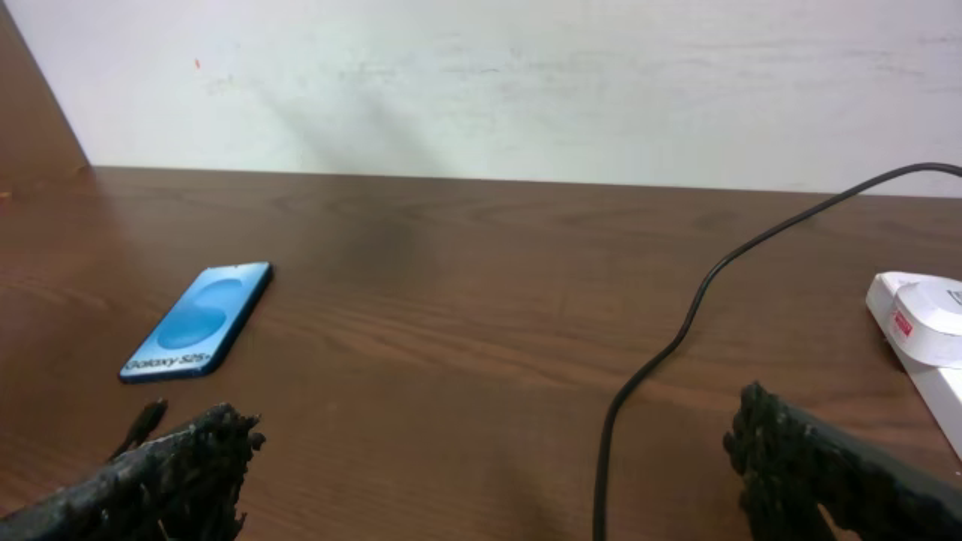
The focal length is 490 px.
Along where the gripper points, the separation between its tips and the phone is 0.246 m.
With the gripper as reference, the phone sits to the left.
